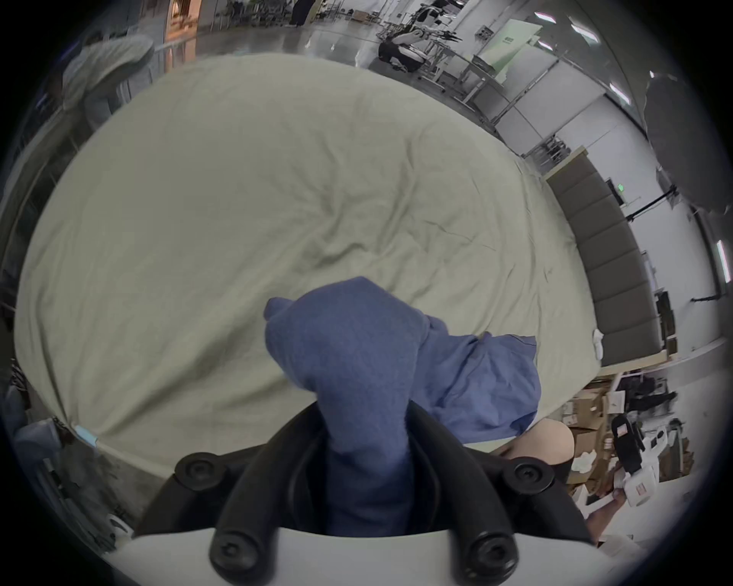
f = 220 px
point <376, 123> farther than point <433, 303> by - 10 centimetres
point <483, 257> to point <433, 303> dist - 17 centimetres
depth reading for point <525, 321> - 37 centimetres
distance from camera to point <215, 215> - 22 centimetres
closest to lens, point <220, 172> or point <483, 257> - point <220, 172>
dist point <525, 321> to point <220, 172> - 60 centimetres
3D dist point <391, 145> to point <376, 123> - 9 centimetres
